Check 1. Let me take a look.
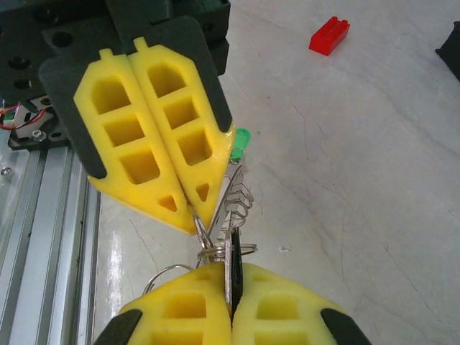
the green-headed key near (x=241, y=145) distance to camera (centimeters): 31.0
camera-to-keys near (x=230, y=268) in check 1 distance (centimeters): 7.7
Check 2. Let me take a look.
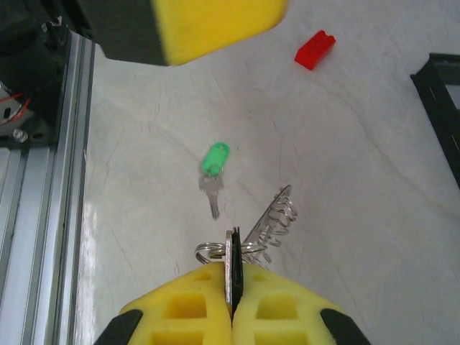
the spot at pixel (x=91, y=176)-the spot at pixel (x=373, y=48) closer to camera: spot at pixel (x=91, y=176)
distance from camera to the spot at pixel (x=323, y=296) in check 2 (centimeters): 27.6
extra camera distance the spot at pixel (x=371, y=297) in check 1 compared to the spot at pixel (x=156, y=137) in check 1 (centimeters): 13.8
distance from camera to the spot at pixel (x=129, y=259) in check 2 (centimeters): 27.4
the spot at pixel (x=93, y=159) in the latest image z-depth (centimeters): 31.9
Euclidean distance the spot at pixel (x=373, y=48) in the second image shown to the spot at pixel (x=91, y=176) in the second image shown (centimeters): 46.2
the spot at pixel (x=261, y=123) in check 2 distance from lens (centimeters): 36.4
